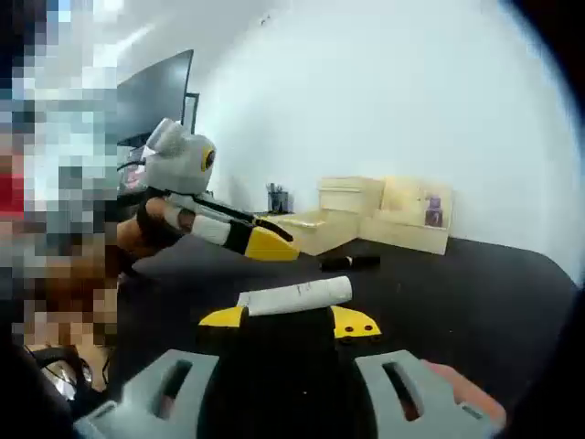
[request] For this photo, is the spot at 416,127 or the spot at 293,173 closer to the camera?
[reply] The spot at 416,127.
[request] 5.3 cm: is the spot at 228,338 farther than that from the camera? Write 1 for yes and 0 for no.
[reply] 1
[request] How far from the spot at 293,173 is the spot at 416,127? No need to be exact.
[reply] 58 cm.
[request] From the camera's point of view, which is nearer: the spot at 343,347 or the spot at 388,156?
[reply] The spot at 343,347.
